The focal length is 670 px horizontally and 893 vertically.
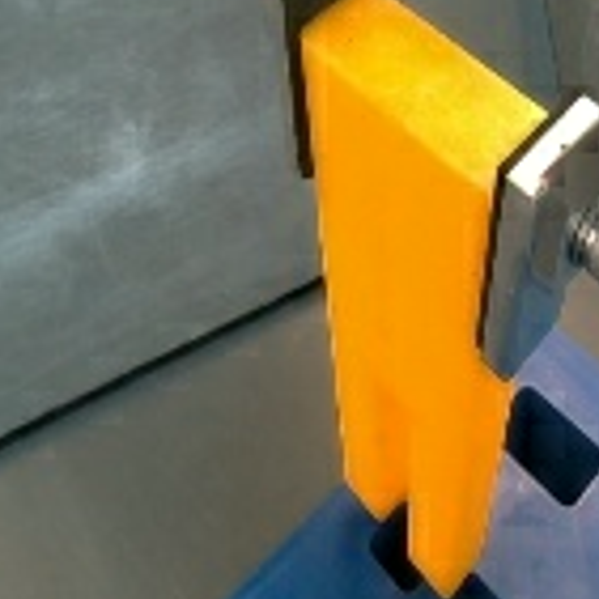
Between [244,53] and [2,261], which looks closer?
[2,261]

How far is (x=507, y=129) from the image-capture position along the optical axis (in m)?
0.119

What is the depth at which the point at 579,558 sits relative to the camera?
0.233m

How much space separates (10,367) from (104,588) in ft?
0.350

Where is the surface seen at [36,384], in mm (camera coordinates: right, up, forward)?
(-135, -34, 361)

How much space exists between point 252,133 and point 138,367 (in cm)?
11.9

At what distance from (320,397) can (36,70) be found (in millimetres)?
199

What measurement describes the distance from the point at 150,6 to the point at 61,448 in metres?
0.188

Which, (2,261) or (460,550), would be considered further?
(2,261)

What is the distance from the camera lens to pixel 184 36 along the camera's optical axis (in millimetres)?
394

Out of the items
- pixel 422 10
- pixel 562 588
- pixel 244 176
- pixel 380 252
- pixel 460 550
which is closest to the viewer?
pixel 380 252

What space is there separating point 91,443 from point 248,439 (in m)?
0.081

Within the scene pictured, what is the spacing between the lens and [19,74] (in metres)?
0.374

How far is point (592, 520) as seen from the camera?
0.790ft

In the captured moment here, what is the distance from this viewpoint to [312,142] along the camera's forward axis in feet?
0.499

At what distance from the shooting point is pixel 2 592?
0.312 m

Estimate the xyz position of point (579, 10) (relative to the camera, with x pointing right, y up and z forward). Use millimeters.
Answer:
(186, 144, 427)

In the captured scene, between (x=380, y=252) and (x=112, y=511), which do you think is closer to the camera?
(x=380, y=252)

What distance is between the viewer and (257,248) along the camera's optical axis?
15.40 inches

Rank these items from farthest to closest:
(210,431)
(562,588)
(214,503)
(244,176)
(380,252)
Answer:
(244,176) > (210,431) > (214,503) > (562,588) > (380,252)

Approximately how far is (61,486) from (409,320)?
0.244 metres

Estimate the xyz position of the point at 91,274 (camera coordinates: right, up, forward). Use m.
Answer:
(-0.110, 0.010, 0.371)

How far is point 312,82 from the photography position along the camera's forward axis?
5.60 inches
